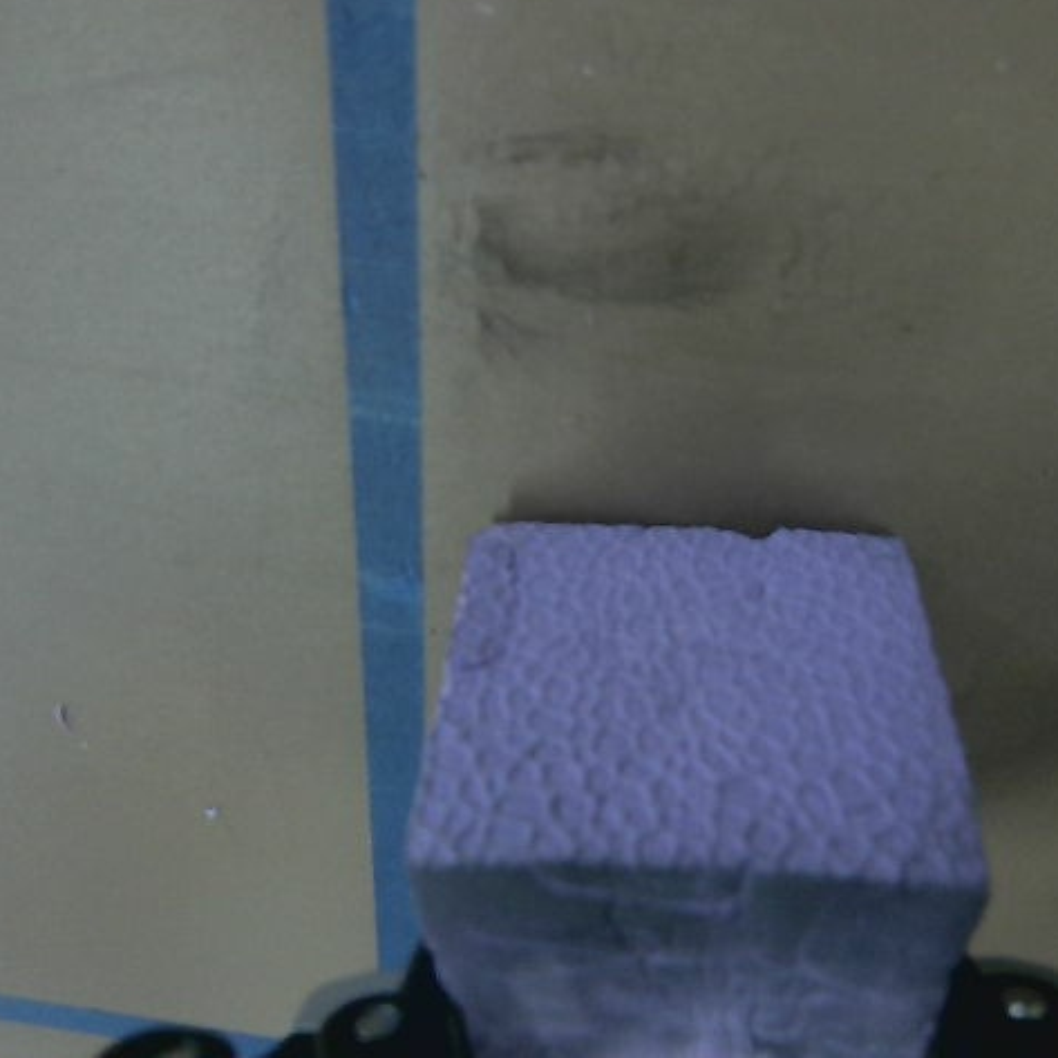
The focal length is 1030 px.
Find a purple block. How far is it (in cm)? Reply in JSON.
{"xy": [694, 839], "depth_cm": 9.7}
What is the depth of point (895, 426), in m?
0.134
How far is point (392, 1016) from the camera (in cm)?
11.2
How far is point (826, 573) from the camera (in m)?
0.130
